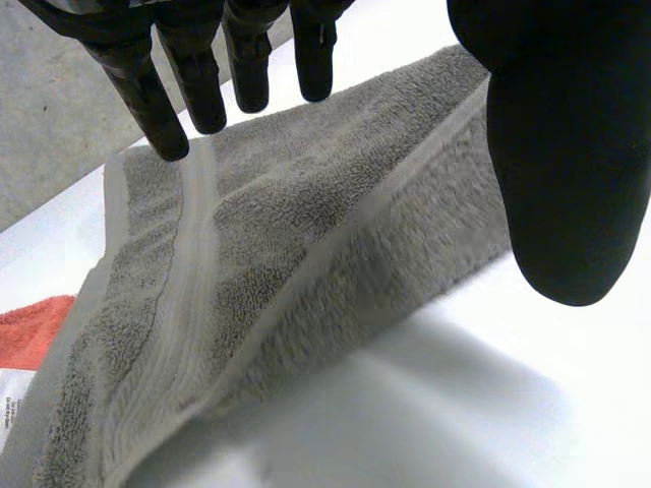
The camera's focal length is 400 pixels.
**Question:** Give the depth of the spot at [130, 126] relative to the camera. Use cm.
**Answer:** 61.5 cm.

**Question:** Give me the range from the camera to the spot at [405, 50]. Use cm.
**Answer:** 41.4 cm.

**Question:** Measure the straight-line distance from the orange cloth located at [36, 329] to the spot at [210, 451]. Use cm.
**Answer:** 18.8 cm.

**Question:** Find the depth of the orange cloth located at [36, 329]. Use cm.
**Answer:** 27.1 cm.

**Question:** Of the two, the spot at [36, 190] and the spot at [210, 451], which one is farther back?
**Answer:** The spot at [36, 190].

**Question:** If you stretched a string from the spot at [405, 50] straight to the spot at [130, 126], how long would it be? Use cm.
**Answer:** 43.6 cm.

